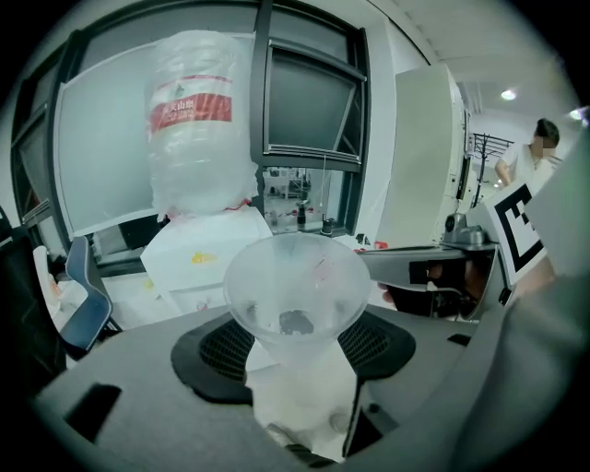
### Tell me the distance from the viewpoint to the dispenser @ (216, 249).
25.6 cm.

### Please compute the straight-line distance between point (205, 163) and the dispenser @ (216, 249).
17.1 cm.

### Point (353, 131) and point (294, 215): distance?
98.6 cm.

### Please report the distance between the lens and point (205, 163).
22.6 cm.

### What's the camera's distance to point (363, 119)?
91.5 cm.

